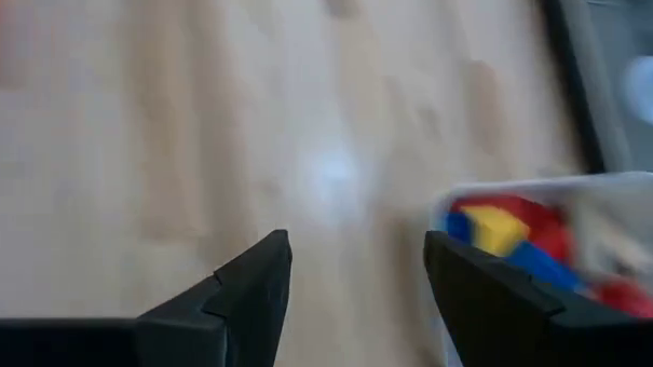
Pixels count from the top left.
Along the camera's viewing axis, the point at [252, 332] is 70mm out.
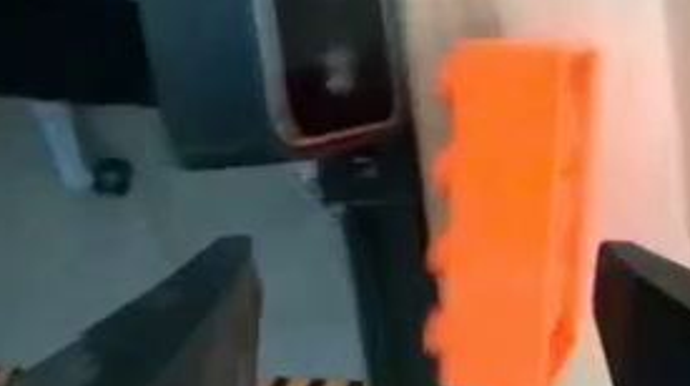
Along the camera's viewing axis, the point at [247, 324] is 97mm out.
